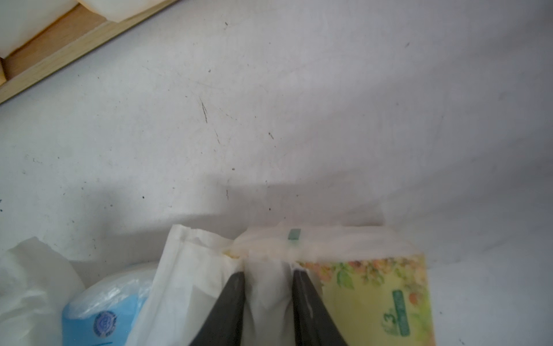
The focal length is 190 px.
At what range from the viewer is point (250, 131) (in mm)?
130

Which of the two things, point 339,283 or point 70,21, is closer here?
point 339,283

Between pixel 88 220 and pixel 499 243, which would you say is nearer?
pixel 499 243

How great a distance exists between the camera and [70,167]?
0.157 meters

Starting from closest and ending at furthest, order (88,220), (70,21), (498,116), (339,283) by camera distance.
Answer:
(339,283), (498,116), (70,21), (88,220)

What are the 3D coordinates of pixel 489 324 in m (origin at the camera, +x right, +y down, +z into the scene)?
(0.126, 0.081, 0.111)

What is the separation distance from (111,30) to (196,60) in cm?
6.1

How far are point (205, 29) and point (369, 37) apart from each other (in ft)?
0.347

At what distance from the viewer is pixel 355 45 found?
117 mm

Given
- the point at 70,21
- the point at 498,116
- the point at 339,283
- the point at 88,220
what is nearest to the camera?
the point at 339,283

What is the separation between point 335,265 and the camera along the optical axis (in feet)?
0.278

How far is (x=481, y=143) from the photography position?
0.355ft

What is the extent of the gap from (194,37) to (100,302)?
6.71 inches

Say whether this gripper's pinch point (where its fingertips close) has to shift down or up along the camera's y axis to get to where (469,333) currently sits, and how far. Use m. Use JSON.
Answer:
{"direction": "down", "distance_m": 0.037}

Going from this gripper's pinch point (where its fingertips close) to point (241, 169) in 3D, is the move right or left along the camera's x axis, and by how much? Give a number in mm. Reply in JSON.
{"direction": "left", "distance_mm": 21}

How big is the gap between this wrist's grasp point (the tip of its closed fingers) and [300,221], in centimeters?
4.3

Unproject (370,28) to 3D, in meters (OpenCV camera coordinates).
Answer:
(0.060, -0.081, 0.116)

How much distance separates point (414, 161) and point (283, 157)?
0.078 meters

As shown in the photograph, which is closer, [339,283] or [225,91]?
[339,283]

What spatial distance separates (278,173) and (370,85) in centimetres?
7.5

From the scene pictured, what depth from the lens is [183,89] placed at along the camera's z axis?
137mm

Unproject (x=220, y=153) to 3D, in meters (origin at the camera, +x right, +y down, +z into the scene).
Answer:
(-0.035, -0.012, 0.134)

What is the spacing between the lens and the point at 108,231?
153 mm

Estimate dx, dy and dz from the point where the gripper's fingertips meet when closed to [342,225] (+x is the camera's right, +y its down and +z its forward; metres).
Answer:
(0.045, -0.020, 0.027)

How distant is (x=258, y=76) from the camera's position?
12.8 cm

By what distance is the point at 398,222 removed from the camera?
0.384 ft

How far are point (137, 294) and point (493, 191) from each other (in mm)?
217
